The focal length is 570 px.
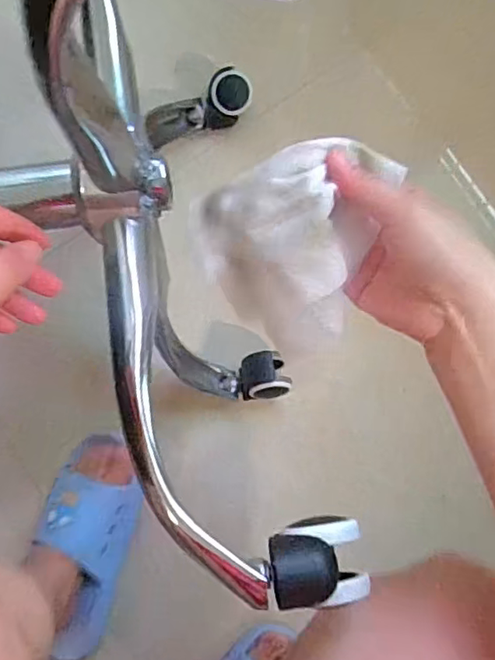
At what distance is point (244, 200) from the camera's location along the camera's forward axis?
316mm

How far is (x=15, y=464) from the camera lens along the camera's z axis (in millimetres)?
686

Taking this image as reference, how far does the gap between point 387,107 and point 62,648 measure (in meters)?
0.725

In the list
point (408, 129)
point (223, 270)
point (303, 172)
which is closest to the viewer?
point (303, 172)

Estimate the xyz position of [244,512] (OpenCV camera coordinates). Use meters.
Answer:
(-0.003, 0.201, 0.632)

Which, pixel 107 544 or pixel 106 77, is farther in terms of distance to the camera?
pixel 107 544

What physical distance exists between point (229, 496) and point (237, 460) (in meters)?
0.040

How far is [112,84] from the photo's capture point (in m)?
0.396

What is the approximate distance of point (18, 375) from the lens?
2.245ft

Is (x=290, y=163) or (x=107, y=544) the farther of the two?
(x=107, y=544)

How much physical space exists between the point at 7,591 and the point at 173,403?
0.336 m

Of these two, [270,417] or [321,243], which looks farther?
[270,417]

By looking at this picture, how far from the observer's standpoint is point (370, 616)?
1.259 feet

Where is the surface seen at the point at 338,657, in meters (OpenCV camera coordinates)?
(0.060, 0.215, 0.382)

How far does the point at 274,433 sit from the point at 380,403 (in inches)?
5.00

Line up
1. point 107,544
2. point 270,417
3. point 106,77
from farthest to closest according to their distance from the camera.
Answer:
point 270,417 > point 107,544 > point 106,77

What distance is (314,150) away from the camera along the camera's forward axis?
0.298 meters

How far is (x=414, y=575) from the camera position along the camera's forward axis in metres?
0.375

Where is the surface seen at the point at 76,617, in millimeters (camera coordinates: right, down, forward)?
(-171, 287, 575)

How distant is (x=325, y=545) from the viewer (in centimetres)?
31.6

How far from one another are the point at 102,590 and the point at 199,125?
0.518 metres

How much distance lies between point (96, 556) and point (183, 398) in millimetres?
182

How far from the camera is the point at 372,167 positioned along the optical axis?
0.306 metres
